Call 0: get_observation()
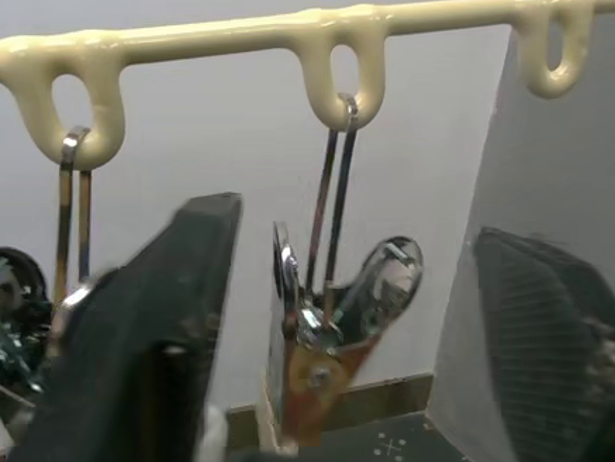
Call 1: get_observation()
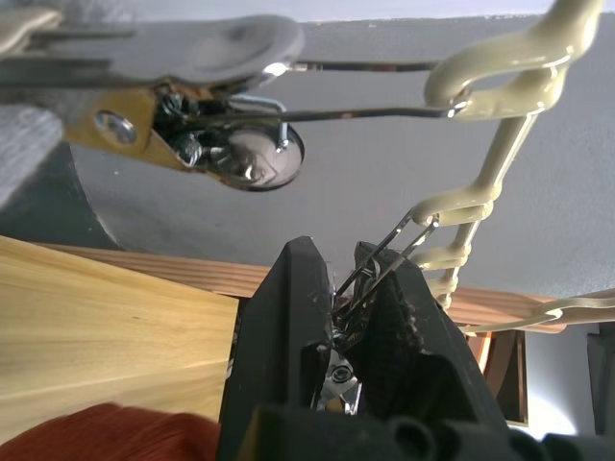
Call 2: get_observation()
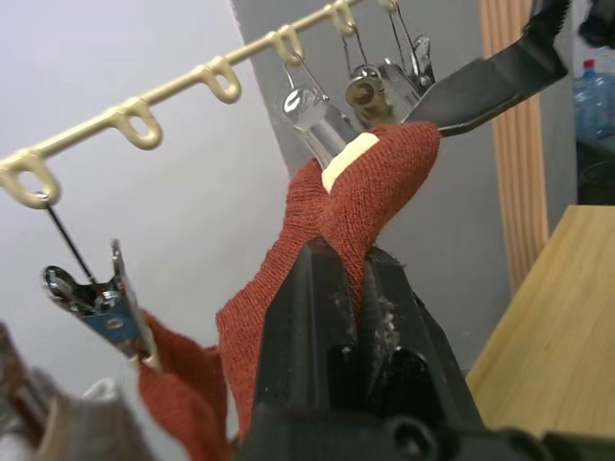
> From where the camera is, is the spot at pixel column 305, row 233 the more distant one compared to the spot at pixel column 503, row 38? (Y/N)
N
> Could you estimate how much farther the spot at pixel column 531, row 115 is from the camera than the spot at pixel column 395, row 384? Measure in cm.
about 32.3 centimetres
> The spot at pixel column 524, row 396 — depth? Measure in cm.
about 30.3 centimetres
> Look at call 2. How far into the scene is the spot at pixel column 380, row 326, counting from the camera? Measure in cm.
about 6.7 centimetres
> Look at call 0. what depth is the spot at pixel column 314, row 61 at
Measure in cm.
about 13.7 centimetres
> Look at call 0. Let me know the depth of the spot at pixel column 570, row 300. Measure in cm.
about 7.5 centimetres
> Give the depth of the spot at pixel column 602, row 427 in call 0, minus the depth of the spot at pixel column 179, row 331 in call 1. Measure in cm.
-34.8 centimetres
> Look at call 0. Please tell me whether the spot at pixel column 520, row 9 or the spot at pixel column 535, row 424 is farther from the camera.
the spot at pixel column 520, row 9
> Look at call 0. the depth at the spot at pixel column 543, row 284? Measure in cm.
about 8.2 centimetres
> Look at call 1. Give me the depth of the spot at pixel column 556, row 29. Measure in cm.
about 6.8 centimetres
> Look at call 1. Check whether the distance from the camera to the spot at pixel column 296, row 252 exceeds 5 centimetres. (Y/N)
Y
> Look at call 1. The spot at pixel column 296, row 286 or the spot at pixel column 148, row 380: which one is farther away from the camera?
the spot at pixel column 148, row 380
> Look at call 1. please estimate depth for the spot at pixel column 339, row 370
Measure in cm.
about 7.7 centimetres
